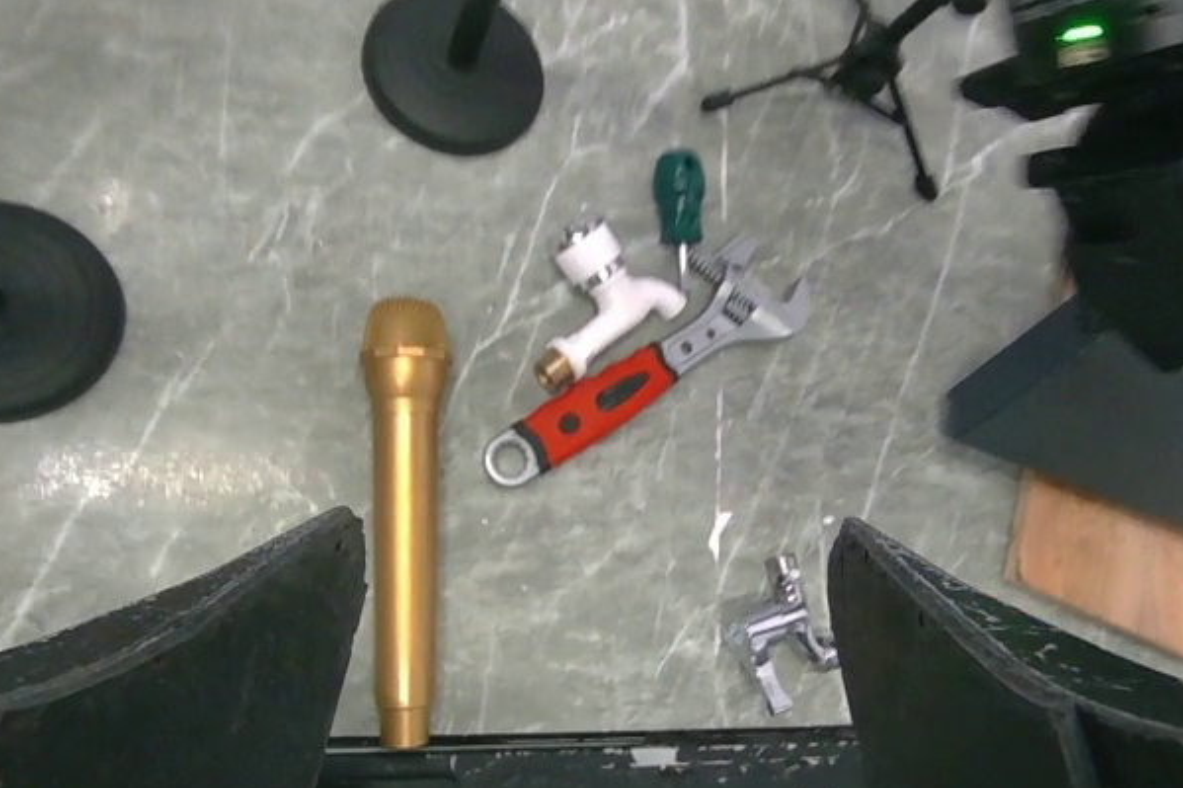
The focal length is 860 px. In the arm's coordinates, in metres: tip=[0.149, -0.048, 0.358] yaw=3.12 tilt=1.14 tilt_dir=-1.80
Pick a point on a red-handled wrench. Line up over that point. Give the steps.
Red-handled wrench: at (573, 421)
Where the gripper would land: (362, 579)
Error right in the picture ≈ 0.112 m
Error up in the picture ≈ 0.094 m
Picture right, in the arm's axes = (cos(yaw), sin(yaw)) = (cos(3.12), sin(3.12)) = (-1.000, 0.022)
Picture up, in the arm's axes = (-sin(yaw), cos(yaw)) = (-0.022, -1.000)
Move = error right × picture right + error up × picture up = 0.112 × (-1.000, 0.022) + 0.094 × (-0.022, -1.000) = (-0.114, -0.092) m
Target = tip + move = (0.149, -0.048) + (-0.114, -0.092) = (0.035, -0.140) m
Distance to move = √((-0.114)² + (-0.092)²) = 0.146 m
Already lined up (within 0.02 m)? 0.146 ≥ 0.02, so no
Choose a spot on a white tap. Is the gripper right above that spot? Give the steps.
White tap: at (630, 297)
Where the gripper would land: (362, 579)
Error right in the picture ≈ 0.142 m
Error up in the picture ≈ 0.173 m
Picture right, in the arm's axes = (cos(yaw), sin(yaw)) = (cos(3.12), sin(3.12)) = (-1.000, 0.022)
Picture up, in the arm's axes = (-sin(yaw), cos(yaw)) = (-0.022, -1.000)
Move = error right × picture right + error up × picture up = 0.142 × (-1.000, 0.022) + 0.173 × (-0.022, -1.000) = (-0.146, -0.170) m
Target = tip + move = (0.149, -0.048) + (-0.146, -0.170) = (0.003, -0.218) m
Distance to move = √((-0.146)² + (-0.170)²) = 0.224 m
Lined up (within 0.02 m)? 0.224 ≥ 0.02, so no
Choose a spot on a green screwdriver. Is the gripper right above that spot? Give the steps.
Green screwdriver: at (678, 174)
Where the gripper would land: (362, 579)
Error right in the picture ≈ 0.170 m
Error up in the picture ≈ 0.257 m
Picture right, in the arm's axes = (cos(yaw), sin(yaw)) = (cos(3.12), sin(3.12)) = (-1.000, 0.022)
Picture up, in the arm's axes = (-sin(yaw), cos(yaw)) = (-0.022, -1.000)
Move = error right × picture right + error up × picture up = 0.170 × (-1.000, 0.022) + 0.257 × (-0.022, -1.000) = (-0.176, -0.253) m
Target = tip + move = (0.149, -0.048) + (-0.176, -0.253) = (-0.027, -0.301) m
Distance to move = √((-0.176)² + (-0.253)²) = 0.308 m
Lined up (within 0.02 m)? 0.308 ≥ 0.02, so no
